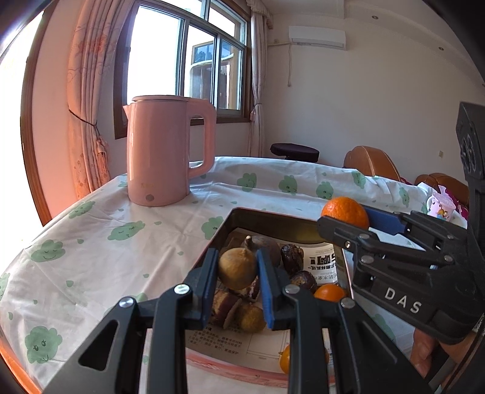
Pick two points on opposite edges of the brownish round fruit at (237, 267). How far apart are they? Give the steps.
Physical size ≈ 2.6 cm
Edge pixels: (237, 247), (237, 290)
Size in the image = 290 - 247 = 43 px
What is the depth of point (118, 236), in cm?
24.6
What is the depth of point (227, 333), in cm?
13.8
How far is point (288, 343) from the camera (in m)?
0.13
